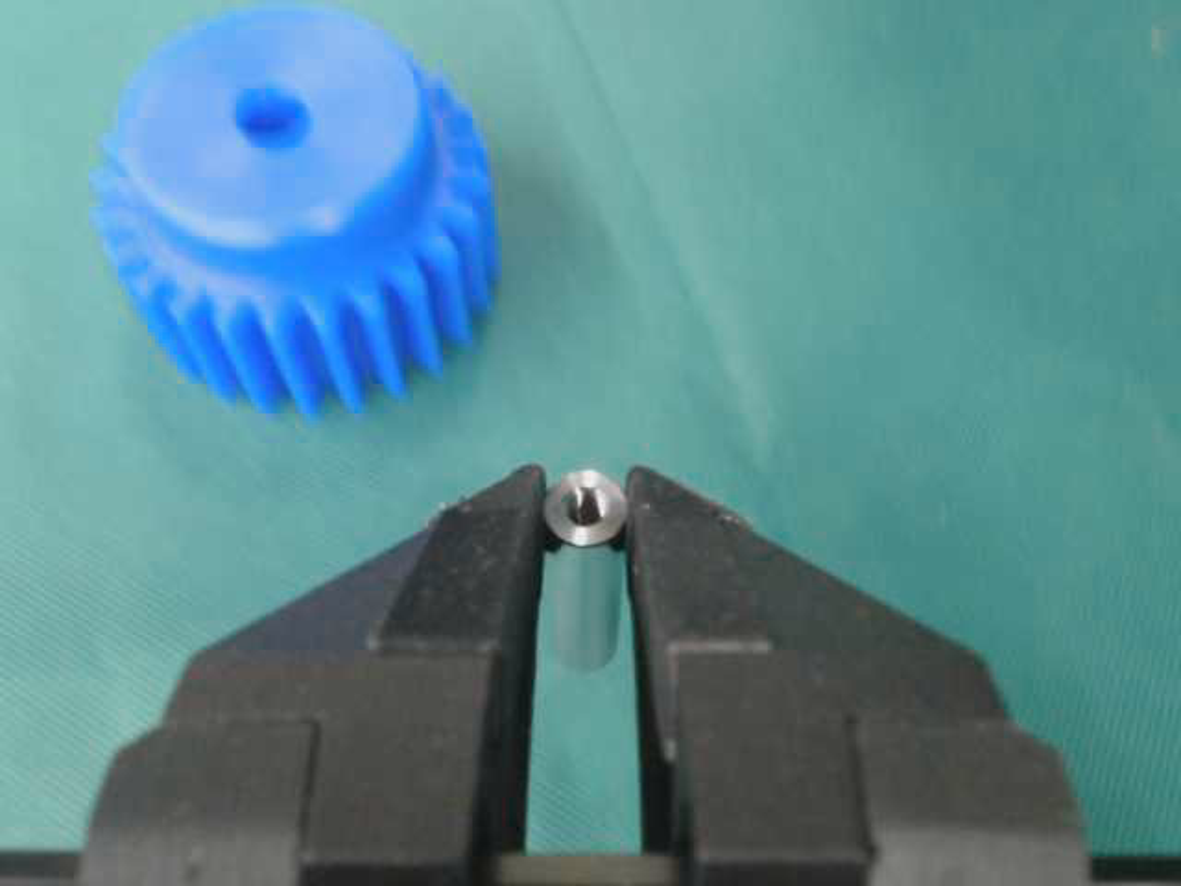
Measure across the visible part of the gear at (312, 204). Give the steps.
Actual size ~ 7.6 cm
Opposite edges: (125, 283), (479, 135)
Apparent size = sqrt((479 - 125)**2 + (283 - 135)**2) = 384 px
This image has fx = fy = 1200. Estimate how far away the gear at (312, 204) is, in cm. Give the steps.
Distance from the camera = focal length * actual size / apparent size = 1200 * 7.6 / 384 = 23.8 cm
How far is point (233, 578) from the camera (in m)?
0.232
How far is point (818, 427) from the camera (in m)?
0.245
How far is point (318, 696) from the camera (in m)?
0.086
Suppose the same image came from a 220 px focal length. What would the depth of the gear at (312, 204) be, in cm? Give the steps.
Distance from the camera = focal length * actual size / apparent size = 220 * 7.6 / 384 = 4.4 cm
